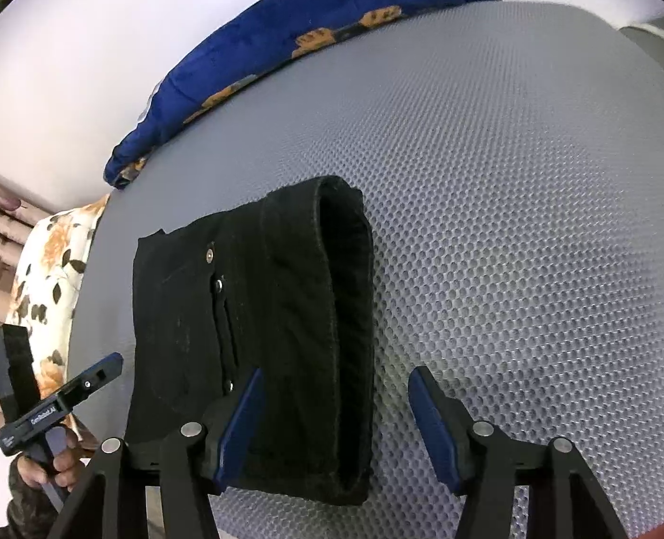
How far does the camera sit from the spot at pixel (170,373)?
Maybe 20.4 cm.
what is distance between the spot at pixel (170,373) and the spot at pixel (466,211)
Roughly 25.0 cm.
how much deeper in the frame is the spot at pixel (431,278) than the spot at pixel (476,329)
2.3 cm, approximately.
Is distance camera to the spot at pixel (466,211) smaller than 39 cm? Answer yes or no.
yes
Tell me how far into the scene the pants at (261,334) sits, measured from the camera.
It's about 15.0 cm away.
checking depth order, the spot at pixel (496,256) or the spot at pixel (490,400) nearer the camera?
Looks like the spot at pixel (490,400).
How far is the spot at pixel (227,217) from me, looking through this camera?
Looks like 17.9 cm.
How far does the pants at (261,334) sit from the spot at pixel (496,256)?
My estimate is 13.6 cm.
